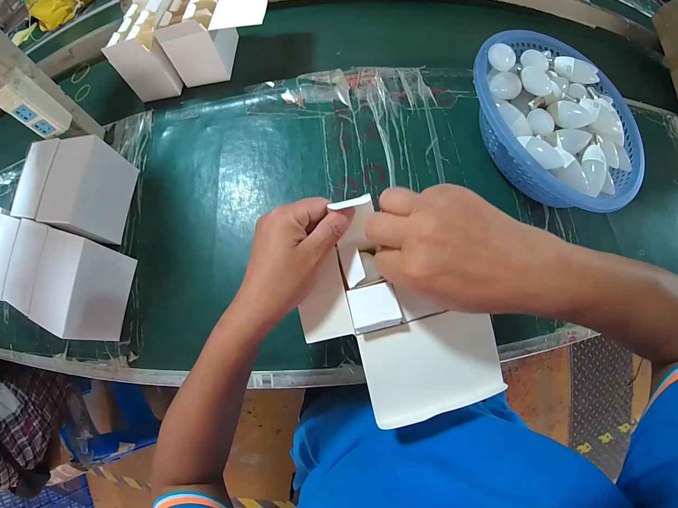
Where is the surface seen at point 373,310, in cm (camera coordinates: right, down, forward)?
(2.7, 4.5, 25.8)

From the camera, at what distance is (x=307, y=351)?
0.372 m

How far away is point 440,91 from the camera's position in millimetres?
444

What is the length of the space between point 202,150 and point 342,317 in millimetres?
326

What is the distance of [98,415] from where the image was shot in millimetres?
1042

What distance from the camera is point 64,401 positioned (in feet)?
2.002

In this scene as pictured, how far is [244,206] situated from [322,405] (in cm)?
29.6

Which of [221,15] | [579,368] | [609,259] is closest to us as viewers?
[609,259]

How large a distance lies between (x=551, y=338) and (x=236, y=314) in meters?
0.384

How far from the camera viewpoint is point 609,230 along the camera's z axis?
1.295 ft

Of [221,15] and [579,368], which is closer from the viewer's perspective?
[221,15]

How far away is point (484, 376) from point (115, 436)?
107.8cm

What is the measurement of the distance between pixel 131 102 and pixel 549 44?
70.5 cm

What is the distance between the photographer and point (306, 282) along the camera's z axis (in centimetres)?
23.9

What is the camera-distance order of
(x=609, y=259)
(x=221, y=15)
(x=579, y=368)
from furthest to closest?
(x=579, y=368) > (x=221, y=15) > (x=609, y=259)

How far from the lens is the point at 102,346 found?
0.367 metres

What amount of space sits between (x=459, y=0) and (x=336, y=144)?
1.578ft

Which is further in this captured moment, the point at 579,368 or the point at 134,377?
the point at 579,368

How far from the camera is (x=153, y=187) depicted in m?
0.418

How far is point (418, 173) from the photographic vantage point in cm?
41.7

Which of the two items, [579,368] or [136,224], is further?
[579,368]

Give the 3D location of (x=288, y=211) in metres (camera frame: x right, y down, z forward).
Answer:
(-0.038, -0.032, 0.245)

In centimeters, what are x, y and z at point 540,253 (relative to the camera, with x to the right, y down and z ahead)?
(12.2, 0.0, 17.6)
